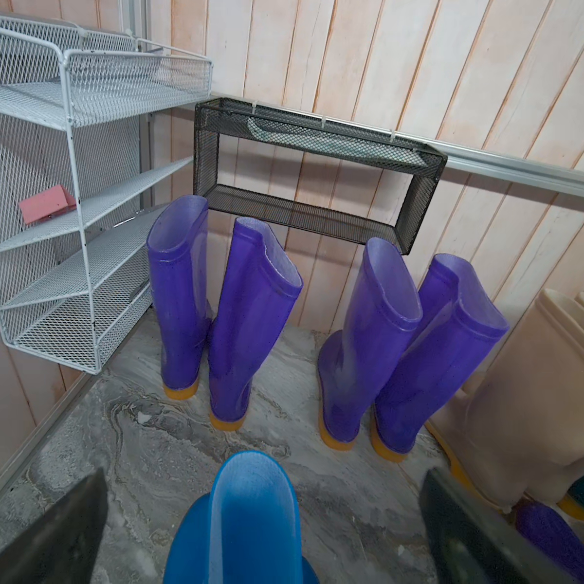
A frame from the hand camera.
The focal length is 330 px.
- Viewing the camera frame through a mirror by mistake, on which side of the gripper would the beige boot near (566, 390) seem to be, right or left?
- Left.
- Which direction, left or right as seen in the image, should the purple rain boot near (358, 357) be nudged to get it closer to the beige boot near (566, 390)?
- Right.
